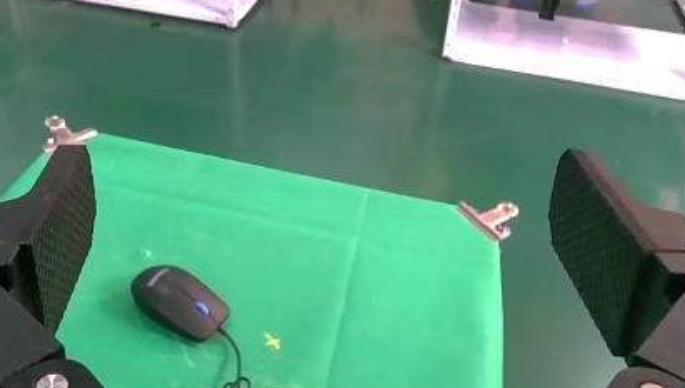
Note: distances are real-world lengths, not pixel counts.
Straight-line distance, the point at column 325, row 313 to the point at column 682, row 228: 634 millimetres.
Of the point at column 672, row 345 and the point at column 152, row 362, the one nearer the lens is the point at column 672, row 345.
The point at column 337, row 347 appears at a camera distance of 718 millimetres.
From the camera's viewpoint, the closer of the point at column 325, row 313 and the point at column 682, row 228 is the point at column 682, row 228.
The image puts the point at column 490, row 355 at a depth of 739 millimetres.
The real-world distance between the point at column 672, row 345 and the point at column 490, row 355 is approximately 661 millimetres.
